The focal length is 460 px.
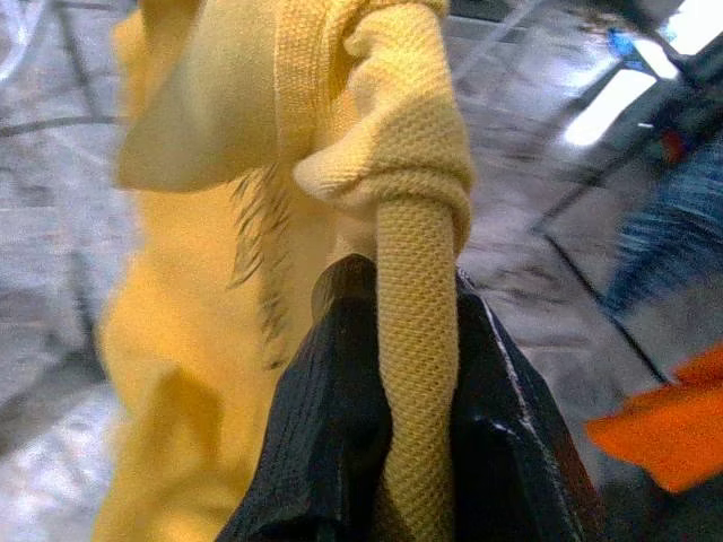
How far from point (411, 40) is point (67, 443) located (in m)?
0.81

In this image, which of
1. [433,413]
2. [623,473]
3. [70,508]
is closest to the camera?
[433,413]

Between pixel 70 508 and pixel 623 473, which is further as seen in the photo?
pixel 623 473

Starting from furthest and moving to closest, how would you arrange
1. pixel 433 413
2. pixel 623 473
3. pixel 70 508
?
pixel 623 473 → pixel 70 508 → pixel 433 413

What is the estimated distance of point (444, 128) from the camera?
6.1 centimetres

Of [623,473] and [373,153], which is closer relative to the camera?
[373,153]

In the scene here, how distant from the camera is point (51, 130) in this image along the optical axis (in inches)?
38.12

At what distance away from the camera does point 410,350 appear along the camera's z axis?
0.06 metres

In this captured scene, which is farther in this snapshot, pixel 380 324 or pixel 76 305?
pixel 76 305

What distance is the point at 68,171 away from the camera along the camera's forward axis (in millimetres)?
928

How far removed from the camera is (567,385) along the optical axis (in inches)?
37.42

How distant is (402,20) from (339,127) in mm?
20

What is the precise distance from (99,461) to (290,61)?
2.540 feet

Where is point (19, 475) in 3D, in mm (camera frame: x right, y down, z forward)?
(-478, 298, 643)

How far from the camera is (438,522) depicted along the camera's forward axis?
56mm

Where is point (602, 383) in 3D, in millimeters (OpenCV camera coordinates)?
(521, 257, 981)

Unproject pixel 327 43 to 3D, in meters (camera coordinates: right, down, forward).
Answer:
(-0.006, -0.036, 0.075)

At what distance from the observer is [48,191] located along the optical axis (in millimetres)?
894

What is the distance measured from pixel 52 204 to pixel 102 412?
0.43 m

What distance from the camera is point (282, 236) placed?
0.15 m

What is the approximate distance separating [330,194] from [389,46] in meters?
0.02

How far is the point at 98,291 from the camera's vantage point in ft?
2.69

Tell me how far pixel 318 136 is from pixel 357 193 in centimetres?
2.6
